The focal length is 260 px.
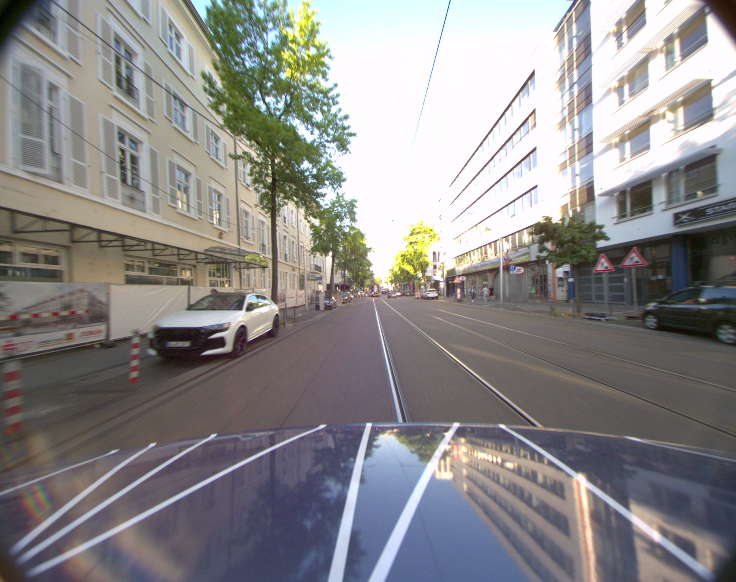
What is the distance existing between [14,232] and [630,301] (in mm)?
26130

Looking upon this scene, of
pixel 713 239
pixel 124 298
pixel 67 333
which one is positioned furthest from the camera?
pixel 713 239

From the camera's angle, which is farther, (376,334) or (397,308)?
(397,308)

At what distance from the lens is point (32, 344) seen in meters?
6.35

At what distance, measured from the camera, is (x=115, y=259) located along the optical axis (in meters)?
9.23

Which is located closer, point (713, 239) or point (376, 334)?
point (376, 334)

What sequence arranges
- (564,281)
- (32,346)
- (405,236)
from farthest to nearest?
(405,236), (564,281), (32,346)

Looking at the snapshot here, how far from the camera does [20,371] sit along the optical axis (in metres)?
6.13

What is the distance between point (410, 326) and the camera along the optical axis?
1182cm

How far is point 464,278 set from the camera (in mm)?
38837

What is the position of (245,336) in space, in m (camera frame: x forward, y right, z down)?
(7.22, -3.47, 1.19)

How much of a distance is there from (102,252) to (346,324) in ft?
31.2

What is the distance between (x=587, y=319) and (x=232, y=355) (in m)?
14.0

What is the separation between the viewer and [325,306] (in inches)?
968

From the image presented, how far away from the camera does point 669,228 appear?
12.0 metres

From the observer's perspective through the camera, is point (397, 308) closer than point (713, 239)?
No

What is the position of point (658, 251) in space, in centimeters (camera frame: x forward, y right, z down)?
(1367, 1528, -224)

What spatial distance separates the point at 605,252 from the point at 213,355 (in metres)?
22.4

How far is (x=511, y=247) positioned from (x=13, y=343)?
27.7 m

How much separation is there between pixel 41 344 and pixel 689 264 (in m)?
24.2

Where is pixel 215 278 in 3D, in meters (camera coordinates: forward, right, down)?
(15.39, -9.16, -0.94)

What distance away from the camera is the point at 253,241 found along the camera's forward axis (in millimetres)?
20105

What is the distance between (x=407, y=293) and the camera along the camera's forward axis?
7047 cm
